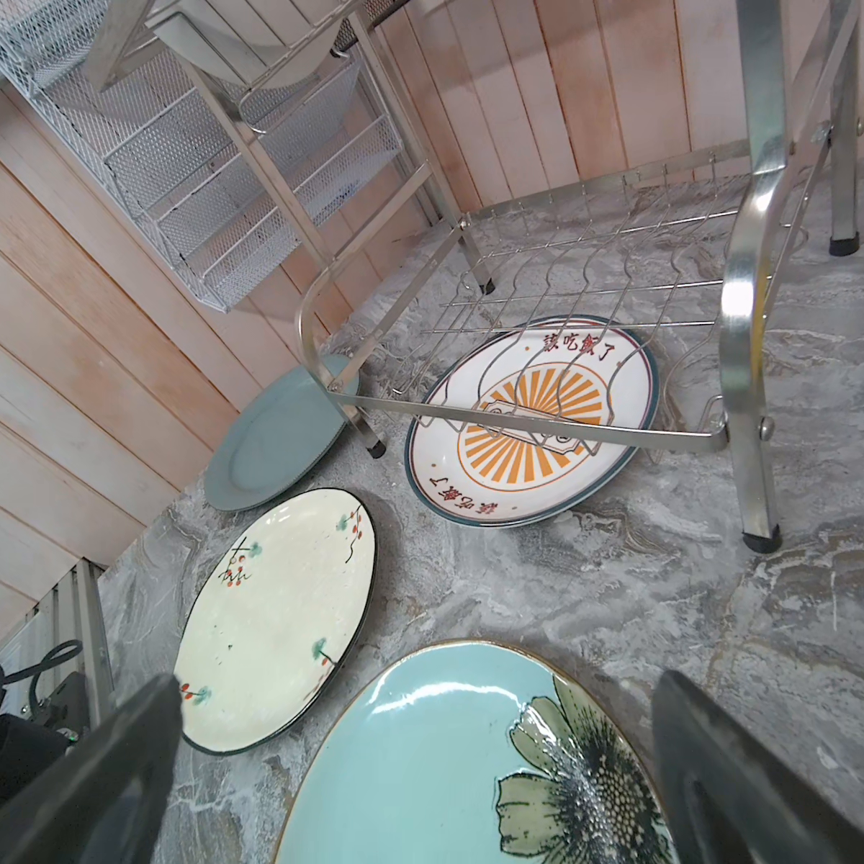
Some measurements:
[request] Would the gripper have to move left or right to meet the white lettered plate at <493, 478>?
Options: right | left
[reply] right
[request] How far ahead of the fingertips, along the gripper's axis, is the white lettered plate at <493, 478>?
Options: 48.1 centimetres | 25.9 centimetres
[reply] 25.9 centimetres
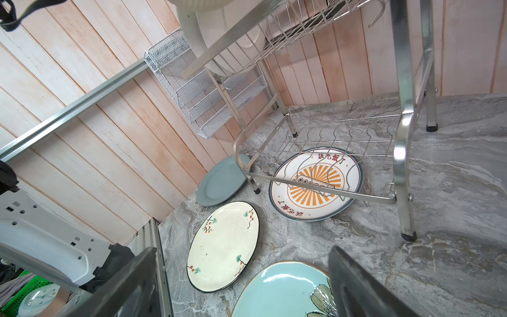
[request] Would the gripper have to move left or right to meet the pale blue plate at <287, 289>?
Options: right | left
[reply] right
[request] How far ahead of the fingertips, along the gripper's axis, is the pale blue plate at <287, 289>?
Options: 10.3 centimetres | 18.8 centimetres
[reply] 10.3 centimetres
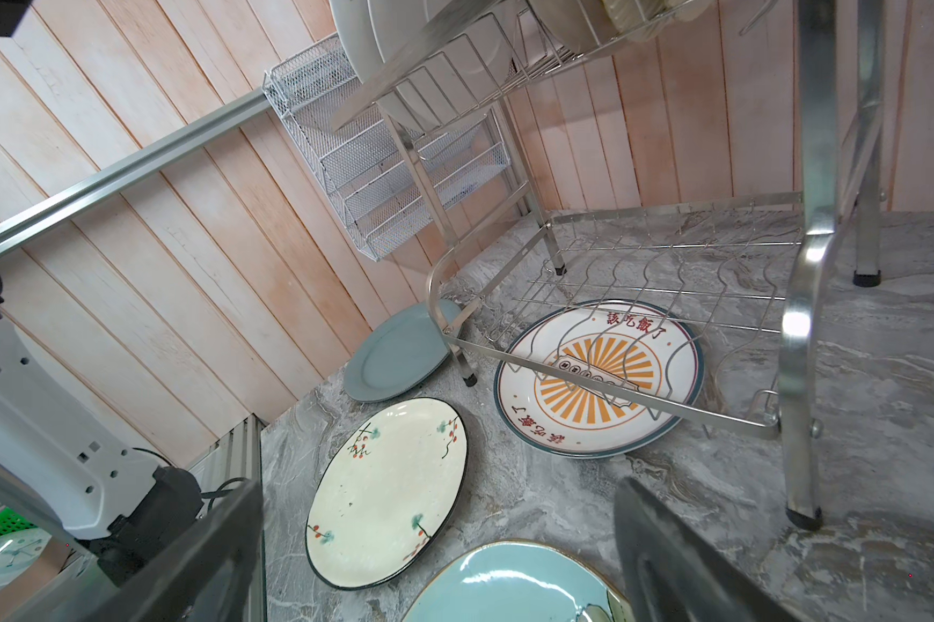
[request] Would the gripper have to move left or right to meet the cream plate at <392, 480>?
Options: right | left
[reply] left
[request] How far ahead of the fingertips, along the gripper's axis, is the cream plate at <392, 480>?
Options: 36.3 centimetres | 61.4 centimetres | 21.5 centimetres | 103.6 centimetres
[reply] 21.5 centimetres
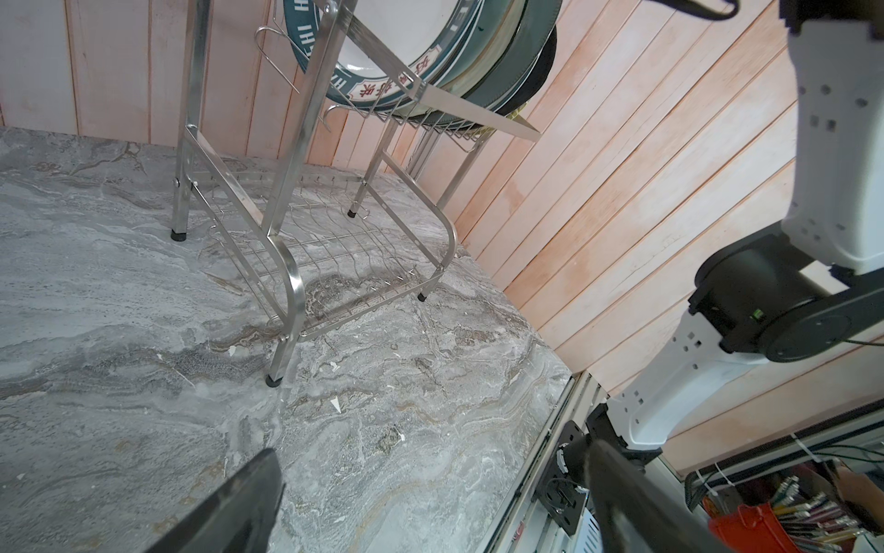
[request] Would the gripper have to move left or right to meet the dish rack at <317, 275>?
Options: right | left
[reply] left
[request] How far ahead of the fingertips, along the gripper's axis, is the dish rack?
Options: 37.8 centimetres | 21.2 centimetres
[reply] 37.8 centimetres
